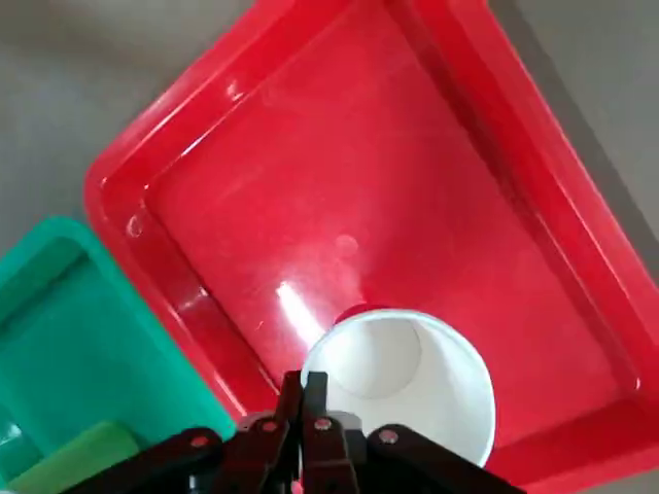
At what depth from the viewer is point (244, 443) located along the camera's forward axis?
101 millimetres

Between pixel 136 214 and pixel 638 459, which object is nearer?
pixel 638 459

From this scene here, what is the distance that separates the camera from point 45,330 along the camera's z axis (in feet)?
1.115

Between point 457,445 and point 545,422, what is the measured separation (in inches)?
5.62

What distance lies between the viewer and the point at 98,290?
31.6cm

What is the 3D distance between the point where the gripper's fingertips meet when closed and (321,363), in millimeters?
22

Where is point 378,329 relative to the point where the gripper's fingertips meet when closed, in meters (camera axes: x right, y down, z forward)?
(0.032, -0.015, 0.037)

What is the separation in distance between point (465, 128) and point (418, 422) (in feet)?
0.519

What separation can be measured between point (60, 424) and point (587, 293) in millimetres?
444

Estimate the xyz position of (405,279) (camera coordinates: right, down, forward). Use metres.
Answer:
(0.048, 0.020, 0.255)

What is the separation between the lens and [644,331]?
20.6 cm

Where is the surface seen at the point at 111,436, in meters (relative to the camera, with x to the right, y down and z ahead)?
(-0.186, 0.160, 0.336)

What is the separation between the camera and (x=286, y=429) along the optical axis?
0.109 m

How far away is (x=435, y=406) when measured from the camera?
17.5cm

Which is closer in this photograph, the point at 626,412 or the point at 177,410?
the point at 626,412

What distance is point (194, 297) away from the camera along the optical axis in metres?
0.281

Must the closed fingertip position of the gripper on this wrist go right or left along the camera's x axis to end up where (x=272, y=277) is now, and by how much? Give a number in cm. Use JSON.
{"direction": "left", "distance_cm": 3.2}

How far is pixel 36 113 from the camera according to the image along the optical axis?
28.7 centimetres

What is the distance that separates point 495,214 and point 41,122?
32.0 centimetres

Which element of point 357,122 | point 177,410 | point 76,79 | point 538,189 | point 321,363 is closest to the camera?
point 321,363

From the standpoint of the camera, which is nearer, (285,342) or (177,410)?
(285,342)

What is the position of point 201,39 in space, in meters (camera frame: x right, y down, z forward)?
(-0.081, -0.130, 0.246)

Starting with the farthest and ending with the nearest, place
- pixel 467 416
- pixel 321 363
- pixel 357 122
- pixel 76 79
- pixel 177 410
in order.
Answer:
pixel 177 410, pixel 76 79, pixel 357 122, pixel 321 363, pixel 467 416

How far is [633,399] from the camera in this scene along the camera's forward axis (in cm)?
24.0

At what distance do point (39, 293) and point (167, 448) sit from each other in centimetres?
30.8

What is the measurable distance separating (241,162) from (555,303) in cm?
21.4

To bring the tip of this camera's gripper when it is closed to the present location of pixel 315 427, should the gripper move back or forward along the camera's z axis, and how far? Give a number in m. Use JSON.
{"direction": "back", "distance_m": 0.049}
